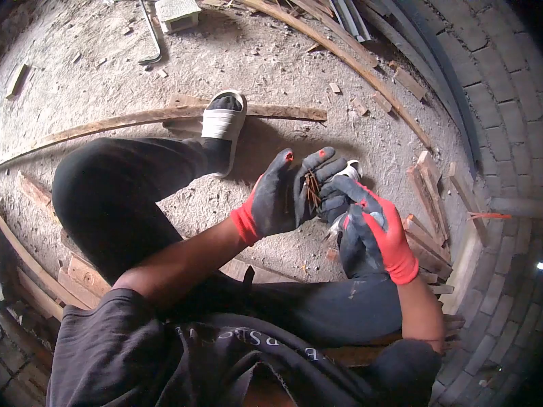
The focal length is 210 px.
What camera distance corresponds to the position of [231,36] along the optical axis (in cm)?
65.2

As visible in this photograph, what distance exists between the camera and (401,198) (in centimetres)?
89.6

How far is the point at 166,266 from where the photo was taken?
27.1cm

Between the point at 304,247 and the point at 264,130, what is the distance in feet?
1.48

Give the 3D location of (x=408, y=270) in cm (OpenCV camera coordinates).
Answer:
(20.2, 9.7, 24.6)

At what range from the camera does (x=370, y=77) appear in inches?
29.62

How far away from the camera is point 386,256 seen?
24.1 cm

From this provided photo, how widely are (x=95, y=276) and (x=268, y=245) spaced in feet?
1.99

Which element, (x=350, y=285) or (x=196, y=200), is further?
(x=196, y=200)

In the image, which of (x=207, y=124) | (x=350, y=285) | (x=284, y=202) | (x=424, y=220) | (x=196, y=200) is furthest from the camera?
(x=424, y=220)

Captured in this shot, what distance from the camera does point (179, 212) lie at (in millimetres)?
651

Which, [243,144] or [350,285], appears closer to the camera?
[350,285]

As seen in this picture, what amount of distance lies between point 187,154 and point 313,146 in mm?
497

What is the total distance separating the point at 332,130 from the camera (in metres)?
0.77

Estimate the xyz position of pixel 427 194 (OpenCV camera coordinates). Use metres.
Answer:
(0.805, -0.044, 0.852)

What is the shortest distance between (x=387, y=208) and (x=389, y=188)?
2.435ft

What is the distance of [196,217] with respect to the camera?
2.194 feet

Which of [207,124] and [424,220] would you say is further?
[424,220]

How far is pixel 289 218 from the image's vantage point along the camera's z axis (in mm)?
330

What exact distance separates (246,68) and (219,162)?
0.42m

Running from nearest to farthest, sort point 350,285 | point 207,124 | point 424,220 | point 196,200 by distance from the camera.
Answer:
point 350,285 < point 207,124 < point 196,200 < point 424,220

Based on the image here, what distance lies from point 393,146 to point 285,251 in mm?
710

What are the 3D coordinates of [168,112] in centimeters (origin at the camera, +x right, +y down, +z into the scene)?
(-31.5, -28.4, 54.6)
